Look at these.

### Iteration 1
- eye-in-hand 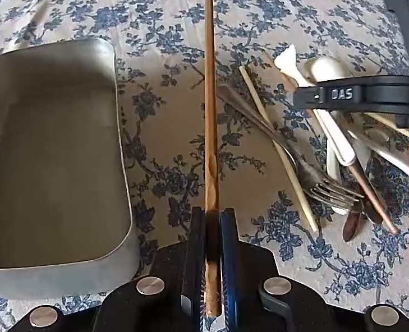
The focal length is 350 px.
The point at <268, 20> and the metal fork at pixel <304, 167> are two hundred forty-four millimetres apart.

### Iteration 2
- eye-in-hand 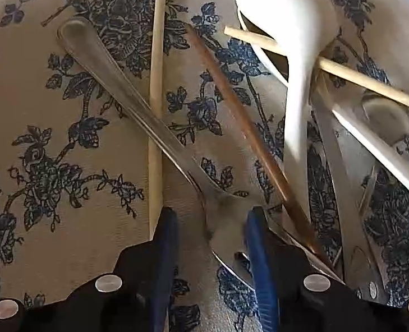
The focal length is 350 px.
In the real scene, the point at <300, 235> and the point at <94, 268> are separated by eighty-one millimetres, point to point.

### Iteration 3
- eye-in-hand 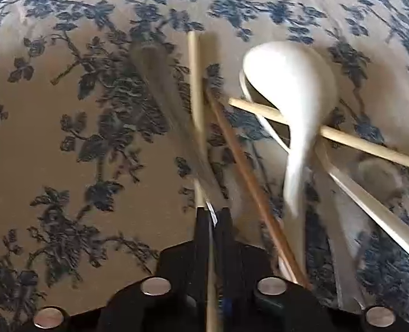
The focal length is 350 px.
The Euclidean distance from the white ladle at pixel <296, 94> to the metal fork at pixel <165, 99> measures sixty-seven millimetres.

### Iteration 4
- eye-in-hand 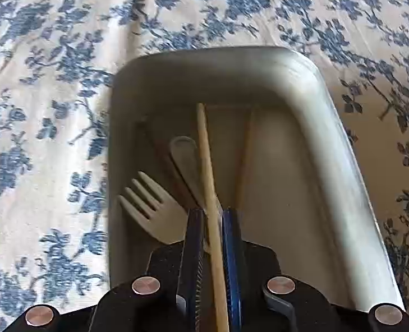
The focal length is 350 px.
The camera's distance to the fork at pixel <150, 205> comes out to one hundred eighty-seven millimetres.
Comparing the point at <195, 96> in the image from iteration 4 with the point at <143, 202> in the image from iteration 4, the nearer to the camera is the point at <143, 202> in the image from iteration 4.

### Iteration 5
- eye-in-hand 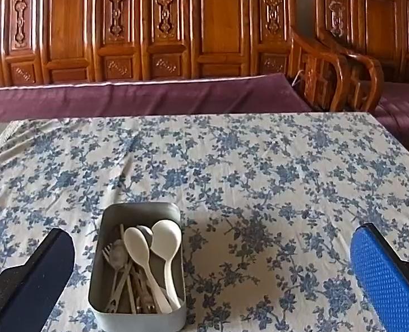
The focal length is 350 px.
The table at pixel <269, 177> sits six hundred ninety-five millimetres from the camera.
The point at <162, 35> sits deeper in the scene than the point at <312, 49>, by two hundred thirty-nine millimetres.
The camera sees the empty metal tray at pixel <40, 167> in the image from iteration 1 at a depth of two hundred sixty millimetres.
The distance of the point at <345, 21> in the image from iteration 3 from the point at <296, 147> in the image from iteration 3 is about one hundred thirty millimetres.
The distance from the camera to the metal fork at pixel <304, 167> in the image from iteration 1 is two hundred seventy-nine millimetres.
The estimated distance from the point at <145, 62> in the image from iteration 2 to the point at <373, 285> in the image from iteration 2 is one hundred forty-three millimetres.
